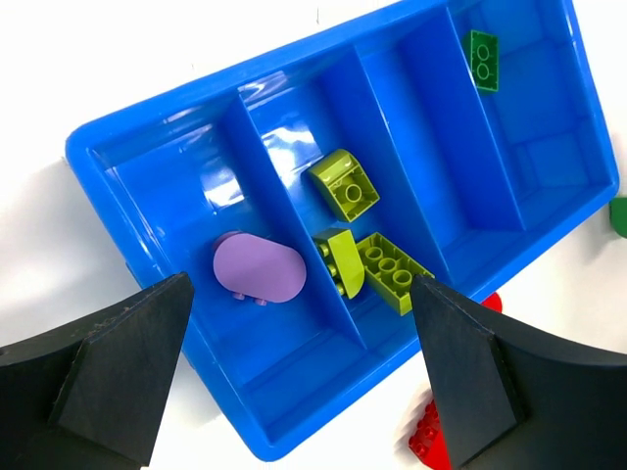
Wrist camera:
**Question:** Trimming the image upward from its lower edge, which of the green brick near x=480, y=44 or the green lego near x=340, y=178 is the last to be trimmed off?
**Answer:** The green brick.

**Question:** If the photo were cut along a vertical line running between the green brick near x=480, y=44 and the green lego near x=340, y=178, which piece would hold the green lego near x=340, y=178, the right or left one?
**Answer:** Left.

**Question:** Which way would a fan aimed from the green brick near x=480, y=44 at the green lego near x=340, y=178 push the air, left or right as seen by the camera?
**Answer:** Left.

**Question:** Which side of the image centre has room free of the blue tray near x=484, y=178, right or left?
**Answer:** Left.

